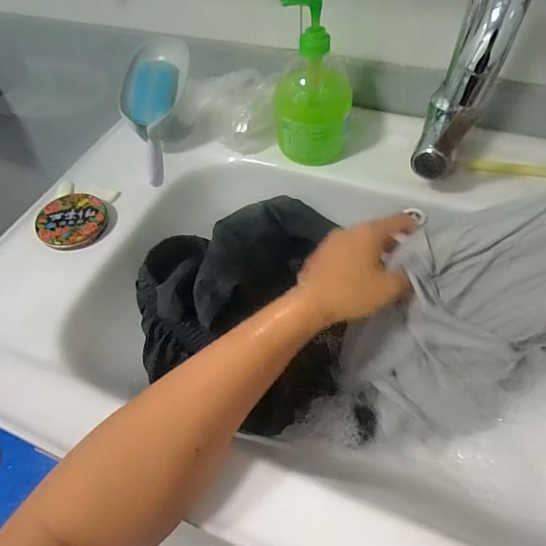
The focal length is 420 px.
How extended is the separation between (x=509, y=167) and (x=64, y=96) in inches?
32.07

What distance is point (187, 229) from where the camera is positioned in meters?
0.485

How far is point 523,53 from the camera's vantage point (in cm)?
42.7

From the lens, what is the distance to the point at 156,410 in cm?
26.7

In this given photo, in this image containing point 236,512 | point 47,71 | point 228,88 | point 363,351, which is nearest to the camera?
point 236,512

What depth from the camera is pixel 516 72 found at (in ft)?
1.442

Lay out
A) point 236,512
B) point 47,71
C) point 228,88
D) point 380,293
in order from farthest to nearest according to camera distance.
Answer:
point 47,71, point 228,88, point 380,293, point 236,512

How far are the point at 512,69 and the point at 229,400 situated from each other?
1.421 ft

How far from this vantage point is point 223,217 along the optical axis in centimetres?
50.1

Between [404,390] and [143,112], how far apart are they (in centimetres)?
41.5

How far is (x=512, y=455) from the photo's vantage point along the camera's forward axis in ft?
1.295

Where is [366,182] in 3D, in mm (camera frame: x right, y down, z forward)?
(110, -107, 500)

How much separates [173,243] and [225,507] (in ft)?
0.829

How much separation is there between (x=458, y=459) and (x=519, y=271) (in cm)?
20.8

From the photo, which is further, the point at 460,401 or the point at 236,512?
the point at 460,401

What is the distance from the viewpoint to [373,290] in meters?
0.326

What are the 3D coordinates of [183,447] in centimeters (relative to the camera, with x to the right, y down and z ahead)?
(-5.5, 10.7, 26.1)

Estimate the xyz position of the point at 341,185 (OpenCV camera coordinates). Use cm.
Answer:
(8.2, -10.5, 50.4)

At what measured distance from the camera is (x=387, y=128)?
51.3 centimetres

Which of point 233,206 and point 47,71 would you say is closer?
point 233,206

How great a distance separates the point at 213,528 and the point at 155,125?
41.2 cm

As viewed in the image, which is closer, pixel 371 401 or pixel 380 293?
pixel 380 293

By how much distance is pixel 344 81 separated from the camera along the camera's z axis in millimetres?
447
